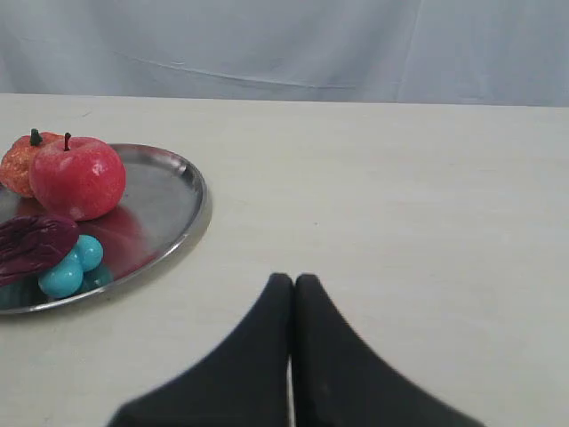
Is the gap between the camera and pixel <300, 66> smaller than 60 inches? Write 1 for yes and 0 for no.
1
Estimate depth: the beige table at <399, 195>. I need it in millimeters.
460 millimeters
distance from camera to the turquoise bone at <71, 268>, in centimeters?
34.8 centimeters
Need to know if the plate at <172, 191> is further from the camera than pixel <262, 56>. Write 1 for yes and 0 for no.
0
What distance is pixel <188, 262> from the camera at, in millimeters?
386 millimeters
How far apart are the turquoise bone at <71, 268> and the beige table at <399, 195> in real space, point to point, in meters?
0.315 meters
